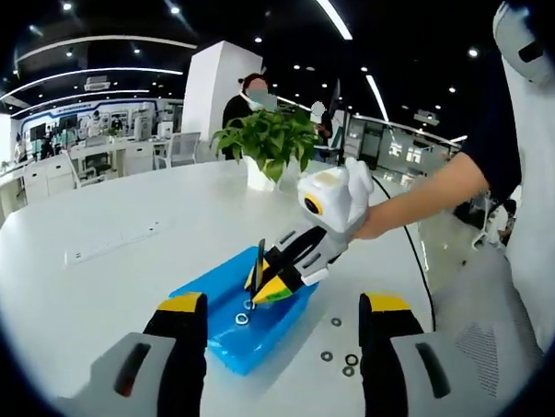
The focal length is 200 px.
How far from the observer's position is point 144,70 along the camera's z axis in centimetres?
306.3

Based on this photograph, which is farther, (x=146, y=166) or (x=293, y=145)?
(x=146, y=166)

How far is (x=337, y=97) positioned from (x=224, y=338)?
6.598ft

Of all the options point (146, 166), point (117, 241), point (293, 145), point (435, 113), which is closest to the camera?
point (117, 241)

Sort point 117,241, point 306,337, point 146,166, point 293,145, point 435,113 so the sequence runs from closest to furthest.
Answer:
point 306,337, point 117,241, point 293,145, point 146,166, point 435,113

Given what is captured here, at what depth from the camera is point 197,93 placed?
2.83 m

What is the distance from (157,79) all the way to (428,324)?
642.0 centimetres

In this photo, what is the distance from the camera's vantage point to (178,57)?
291.5 centimetres

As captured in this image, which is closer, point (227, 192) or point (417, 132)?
point (227, 192)

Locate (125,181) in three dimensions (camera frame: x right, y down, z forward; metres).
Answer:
(-0.679, -0.118, 0.667)

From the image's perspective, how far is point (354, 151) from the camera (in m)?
5.49

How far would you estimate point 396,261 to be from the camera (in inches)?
15.30

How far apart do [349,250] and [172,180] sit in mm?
737

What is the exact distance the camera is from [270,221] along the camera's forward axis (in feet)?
1.69

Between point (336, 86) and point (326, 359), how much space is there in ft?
6.65

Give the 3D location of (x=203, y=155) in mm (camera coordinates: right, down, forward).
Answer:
(-1236, -892, 3011)

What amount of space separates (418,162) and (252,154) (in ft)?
19.53

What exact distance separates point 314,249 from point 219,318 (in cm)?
15.6

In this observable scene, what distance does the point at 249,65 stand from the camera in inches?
115.80

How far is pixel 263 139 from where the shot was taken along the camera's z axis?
61.7 centimetres

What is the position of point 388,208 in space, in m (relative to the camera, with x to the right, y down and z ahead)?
(0.150, 0.000, 0.232)

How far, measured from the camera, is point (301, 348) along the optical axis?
0.19 meters
